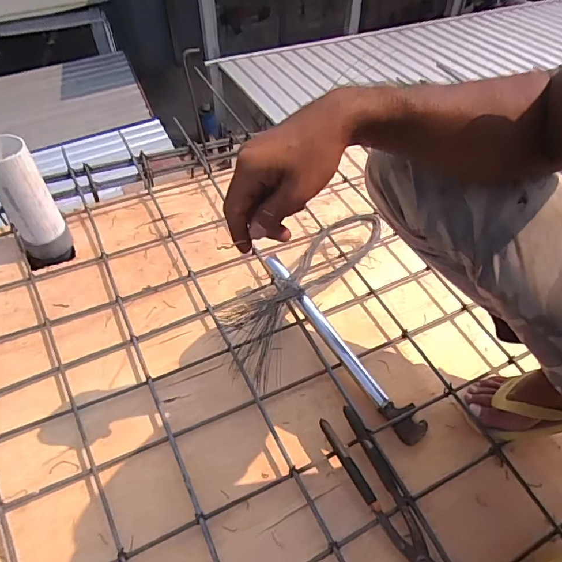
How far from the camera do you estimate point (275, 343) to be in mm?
725

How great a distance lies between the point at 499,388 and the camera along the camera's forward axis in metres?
0.63

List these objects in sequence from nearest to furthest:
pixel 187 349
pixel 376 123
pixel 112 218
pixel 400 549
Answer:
1. pixel 376 123
2. pixel 400 549
3. pixel 187 349
4. pixel 112 218

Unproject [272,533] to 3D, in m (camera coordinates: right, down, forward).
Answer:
(-0.010, 0.316, 0.529)

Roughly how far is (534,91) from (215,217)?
0.67 metres

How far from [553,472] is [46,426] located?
28.20 inches

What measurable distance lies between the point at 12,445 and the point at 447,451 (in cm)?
60.4

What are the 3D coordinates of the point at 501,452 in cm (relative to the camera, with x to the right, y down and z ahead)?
(30.7, 24.0, 58.9)

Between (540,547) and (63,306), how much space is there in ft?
2.61

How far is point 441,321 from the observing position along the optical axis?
2.459ft

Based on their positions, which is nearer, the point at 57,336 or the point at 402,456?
the point at 402,456

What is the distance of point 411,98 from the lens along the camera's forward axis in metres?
0.36

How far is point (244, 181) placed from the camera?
0.36 meters

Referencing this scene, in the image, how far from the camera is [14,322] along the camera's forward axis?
739 mm

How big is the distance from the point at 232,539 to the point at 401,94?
52.3 centimetres

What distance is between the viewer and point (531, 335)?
454 millimetres

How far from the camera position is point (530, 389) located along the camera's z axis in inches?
23.24

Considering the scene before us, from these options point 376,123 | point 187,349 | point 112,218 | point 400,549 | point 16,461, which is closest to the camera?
point 376,123

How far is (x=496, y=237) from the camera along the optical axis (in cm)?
43.8

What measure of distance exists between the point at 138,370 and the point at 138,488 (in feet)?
0.60

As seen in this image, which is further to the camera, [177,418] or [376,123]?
[177,418]

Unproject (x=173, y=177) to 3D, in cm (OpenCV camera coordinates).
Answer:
(-24.5, -23.6, 101.5)

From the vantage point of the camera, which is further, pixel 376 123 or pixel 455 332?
pixel 455 332
